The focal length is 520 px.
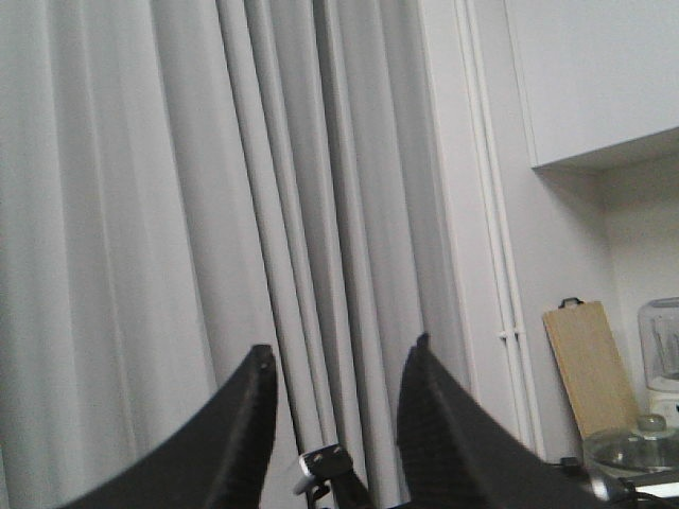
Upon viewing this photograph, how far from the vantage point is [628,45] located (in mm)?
1166

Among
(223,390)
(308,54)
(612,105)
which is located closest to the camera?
(223,390)

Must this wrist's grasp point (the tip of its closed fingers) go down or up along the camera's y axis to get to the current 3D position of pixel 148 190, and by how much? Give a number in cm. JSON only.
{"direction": "up", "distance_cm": 9.4}

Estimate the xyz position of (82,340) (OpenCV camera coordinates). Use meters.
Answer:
(-0.320, 0.134, 0.655)

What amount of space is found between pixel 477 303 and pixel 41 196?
2.722 ft

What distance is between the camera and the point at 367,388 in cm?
91.2

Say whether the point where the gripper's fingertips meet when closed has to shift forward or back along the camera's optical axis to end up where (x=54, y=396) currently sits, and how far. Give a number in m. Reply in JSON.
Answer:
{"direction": "forward", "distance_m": 0.520}

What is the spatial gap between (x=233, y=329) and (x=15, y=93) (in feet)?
1.404

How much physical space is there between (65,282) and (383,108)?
2.169ft

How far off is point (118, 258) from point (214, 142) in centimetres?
22.7

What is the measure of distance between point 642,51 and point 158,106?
40.09 inches

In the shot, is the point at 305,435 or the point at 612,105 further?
the point at 612,105

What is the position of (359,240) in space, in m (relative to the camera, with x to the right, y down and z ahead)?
(0.034, 0.012, 0.946)

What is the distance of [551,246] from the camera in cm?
132.2

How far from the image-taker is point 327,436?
841 millimetres

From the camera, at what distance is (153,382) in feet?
2.302

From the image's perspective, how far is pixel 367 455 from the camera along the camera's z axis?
90.6cm

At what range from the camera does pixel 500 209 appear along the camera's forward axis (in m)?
1.191

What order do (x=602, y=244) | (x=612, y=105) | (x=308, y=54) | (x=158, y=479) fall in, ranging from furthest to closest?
(x=602, y=244) → (x=612, y=105) → (x=308, y=54) → (x=158, y=479)

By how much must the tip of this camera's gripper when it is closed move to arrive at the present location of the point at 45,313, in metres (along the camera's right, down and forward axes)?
(-0.363, 0.065, 0.534)

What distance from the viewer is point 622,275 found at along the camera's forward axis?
4.952 feet

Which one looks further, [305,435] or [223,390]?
[305,435]

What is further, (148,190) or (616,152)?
(616,152)

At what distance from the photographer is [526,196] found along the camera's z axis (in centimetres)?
128.5

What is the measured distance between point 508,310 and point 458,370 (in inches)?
7.84

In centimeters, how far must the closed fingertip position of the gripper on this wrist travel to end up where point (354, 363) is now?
83.3

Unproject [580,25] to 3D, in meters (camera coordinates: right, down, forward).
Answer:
(0.565, -0.487, 1.239)
